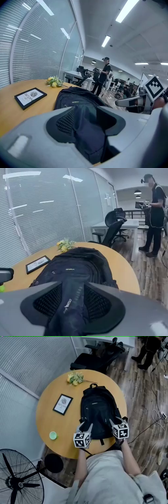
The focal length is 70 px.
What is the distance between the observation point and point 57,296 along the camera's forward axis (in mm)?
92

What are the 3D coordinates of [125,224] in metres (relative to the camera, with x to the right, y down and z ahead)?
(0.803, -0.512, 1.196)

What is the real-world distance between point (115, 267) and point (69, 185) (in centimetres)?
151.1

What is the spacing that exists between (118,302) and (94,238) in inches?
71.05

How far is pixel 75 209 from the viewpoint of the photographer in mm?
1189

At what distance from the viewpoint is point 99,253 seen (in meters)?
0.352

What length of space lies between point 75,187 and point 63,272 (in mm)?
1572

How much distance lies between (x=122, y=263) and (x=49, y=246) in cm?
95.4

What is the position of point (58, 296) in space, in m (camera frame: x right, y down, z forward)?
(-0.038, 0.070, 0.094)

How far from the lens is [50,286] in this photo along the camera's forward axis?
8.1 centimetres

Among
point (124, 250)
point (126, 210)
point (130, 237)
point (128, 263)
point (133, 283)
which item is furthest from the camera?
point (126, 210)

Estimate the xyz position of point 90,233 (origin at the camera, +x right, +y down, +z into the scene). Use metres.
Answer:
(0.169, -0.453, 1.673)

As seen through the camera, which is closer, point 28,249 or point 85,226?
point 28,249

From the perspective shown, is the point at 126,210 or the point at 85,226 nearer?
the point at 85,226

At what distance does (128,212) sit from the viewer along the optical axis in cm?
311.6

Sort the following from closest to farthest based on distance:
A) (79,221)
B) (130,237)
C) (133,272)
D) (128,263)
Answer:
1. (133,272)
2. (128,263)
3. (79,221)
4. (130,237)

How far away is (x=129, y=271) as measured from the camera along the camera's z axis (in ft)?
1.016

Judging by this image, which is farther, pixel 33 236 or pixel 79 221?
pixel 79 221

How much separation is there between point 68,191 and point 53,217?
1.969ft

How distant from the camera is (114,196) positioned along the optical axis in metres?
2.745

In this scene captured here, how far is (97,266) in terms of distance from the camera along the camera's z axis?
315 millimetres

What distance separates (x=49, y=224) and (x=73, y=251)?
2.448 ft

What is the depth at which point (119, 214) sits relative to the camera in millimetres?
2302
